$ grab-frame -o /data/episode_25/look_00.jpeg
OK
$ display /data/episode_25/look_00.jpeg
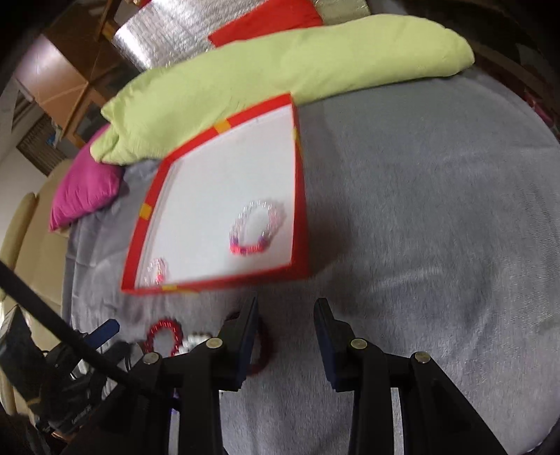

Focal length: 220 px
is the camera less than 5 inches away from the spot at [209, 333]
No
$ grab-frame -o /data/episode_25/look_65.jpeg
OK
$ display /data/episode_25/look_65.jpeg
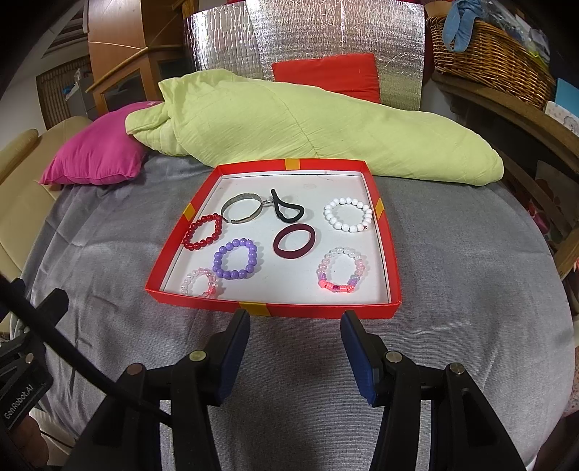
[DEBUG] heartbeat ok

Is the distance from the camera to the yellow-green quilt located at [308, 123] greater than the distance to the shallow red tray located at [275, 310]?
Yes
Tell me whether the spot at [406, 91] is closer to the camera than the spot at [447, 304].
No
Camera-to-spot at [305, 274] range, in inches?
9.1
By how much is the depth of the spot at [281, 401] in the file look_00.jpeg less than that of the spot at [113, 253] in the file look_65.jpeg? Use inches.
6.4
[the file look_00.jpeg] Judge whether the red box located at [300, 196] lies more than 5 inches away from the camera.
Yes
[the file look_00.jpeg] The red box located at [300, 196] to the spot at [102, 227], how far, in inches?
27.1
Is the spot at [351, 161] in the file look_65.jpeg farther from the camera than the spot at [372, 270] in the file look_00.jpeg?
Yes
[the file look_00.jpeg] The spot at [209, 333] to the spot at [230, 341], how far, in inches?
4.5
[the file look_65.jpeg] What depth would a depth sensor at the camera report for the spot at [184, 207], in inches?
13.6
